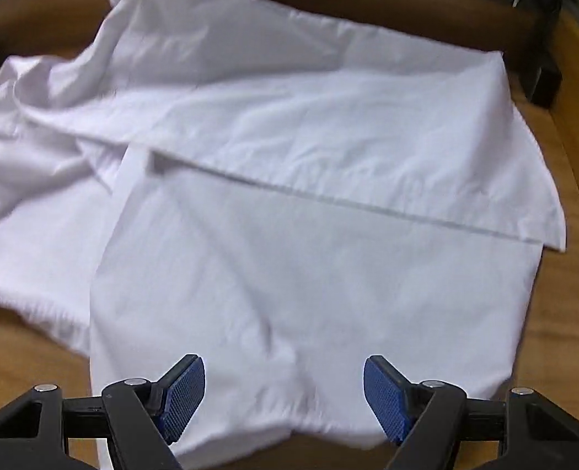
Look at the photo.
Tell me if the surface at (26, 361) is farther away than the black block at pixel (544, 81). Return JSON.
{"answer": false}
Tell me if the surface at (144, 144) is farther away than the surface at (134, 56). Return JSON.
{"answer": false}
Tell me if the surface at (350, 3) is farther away than the surface at (5, 222). Return JSON.
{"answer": true}
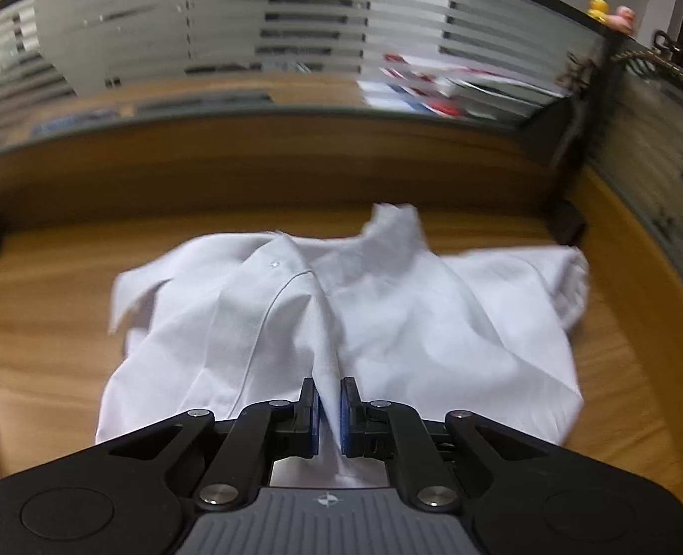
Tell me if the surface at (465, 124) is farther away than the surface at (89, 287). Return JSON.
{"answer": true}
Tell me if the surface at (464, 223) is farther away than the surface at (341, 80). Return JSON.
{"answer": true}
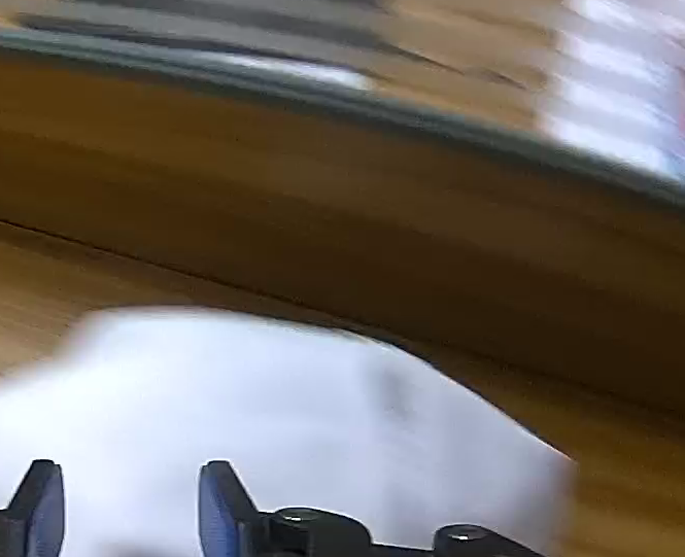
Tell me if the surface at (655, 187) is farther away than the surface at (648, 336). Return JSON.
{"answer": false}
Tell me if the surface at (661, 229) is farther away than the surface at (524, 344). Return JSON.
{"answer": false}
